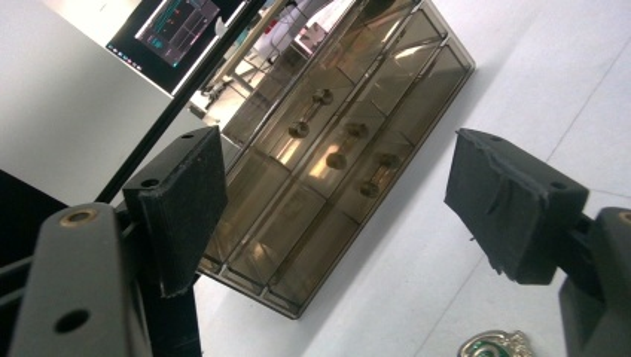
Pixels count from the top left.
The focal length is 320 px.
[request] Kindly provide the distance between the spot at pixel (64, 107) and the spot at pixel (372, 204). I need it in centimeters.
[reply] 129.6
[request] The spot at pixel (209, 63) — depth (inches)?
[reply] 35.1
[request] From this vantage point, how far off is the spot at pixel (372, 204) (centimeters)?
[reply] 23.2
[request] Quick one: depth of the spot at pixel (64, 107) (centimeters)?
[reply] 111.3
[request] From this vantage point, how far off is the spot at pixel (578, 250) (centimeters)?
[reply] 6.9
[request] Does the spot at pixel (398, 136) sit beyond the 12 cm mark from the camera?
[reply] yes
